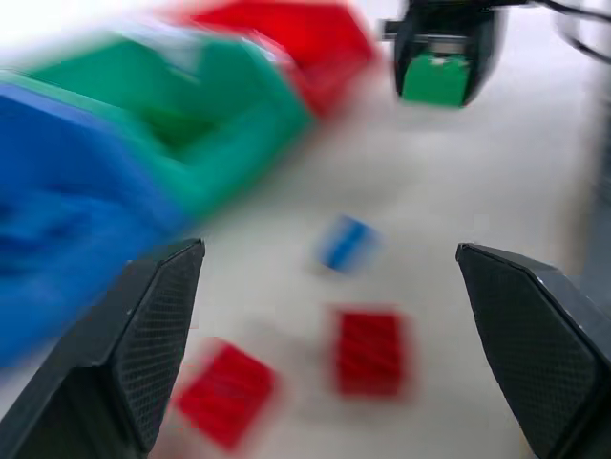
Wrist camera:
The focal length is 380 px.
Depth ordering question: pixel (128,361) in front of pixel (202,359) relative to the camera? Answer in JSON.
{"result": true}

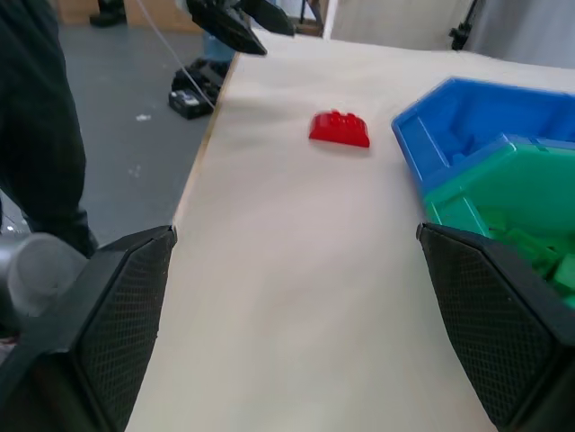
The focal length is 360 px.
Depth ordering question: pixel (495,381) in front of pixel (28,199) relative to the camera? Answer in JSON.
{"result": true}

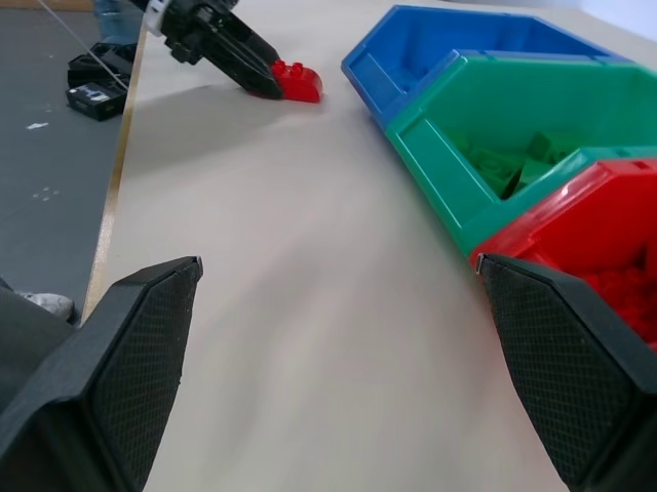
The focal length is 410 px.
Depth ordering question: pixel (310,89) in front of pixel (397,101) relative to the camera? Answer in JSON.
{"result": false}

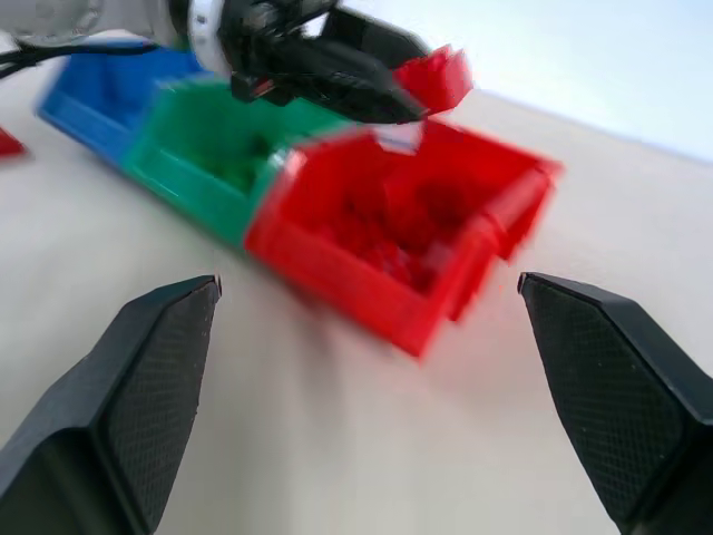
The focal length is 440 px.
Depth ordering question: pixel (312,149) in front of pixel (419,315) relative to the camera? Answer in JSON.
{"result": false}

